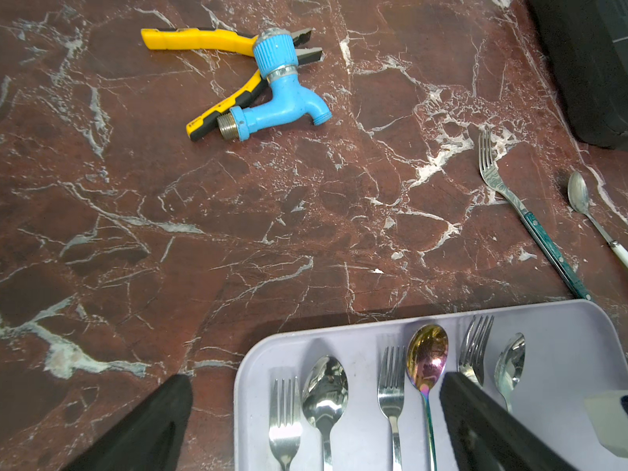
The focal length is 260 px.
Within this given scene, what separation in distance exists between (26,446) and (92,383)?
1.78 inches

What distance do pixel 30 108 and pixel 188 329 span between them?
0.731ft

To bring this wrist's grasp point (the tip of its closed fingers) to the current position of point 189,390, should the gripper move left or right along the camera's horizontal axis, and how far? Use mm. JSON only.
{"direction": "left", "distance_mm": 46}

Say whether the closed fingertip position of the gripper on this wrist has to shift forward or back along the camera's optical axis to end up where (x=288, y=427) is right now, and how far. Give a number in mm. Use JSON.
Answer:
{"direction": "forward", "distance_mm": 105}

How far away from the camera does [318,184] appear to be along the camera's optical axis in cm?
26.2

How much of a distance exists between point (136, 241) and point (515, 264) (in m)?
0.372

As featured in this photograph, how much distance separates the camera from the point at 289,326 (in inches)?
8.81

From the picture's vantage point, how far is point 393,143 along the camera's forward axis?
0.294 meters

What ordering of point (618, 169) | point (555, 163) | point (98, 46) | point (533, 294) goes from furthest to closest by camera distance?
point (618, 169) > point (555, 163) > point (533, 294) > point (98, 46)

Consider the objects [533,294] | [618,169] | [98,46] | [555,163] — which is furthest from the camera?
[618,169]

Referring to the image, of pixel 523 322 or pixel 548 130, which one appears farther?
pixel 548 130

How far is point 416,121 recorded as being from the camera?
0.308 metres

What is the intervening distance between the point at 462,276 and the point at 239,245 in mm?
223

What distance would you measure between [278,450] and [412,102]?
351 mm

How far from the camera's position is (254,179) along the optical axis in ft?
0.820

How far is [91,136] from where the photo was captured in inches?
9.05

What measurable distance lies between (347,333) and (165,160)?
0.706ft

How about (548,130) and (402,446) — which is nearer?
(402,446)

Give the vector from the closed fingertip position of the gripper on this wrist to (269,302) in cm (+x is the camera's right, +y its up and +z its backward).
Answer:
(-3.8, -0.3, -13.0)

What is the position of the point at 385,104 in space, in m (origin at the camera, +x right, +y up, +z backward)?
(0.082, 0.142, -0.305)

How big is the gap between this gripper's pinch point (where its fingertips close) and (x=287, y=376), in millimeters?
130

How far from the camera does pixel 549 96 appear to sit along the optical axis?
37.1 cm

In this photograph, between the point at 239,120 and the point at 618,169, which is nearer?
the point at 239,120

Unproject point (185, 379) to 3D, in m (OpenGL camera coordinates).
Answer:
(-0.045, -0.047, -0.093)

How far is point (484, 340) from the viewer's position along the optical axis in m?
0.250

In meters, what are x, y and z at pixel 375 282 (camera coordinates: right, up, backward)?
(0.058, -0.041, -0.249)

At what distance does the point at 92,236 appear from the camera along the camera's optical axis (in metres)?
0.211
